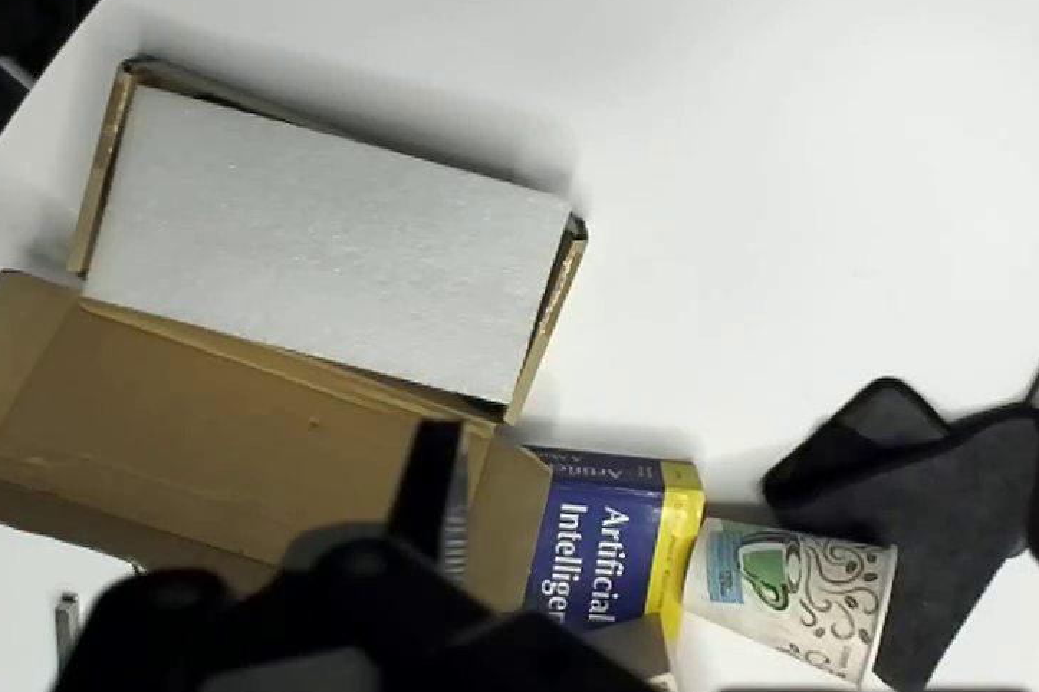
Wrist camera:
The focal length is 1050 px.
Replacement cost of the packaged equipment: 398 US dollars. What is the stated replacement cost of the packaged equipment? 398 US dollars
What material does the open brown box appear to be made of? Cardboard
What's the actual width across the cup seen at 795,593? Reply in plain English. Looks like 7.0cm.
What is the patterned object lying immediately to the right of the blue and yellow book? A disposable cup
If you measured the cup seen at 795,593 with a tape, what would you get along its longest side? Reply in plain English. Roughly 11.8cm.
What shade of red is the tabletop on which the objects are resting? The tabletop is not red; it is white.
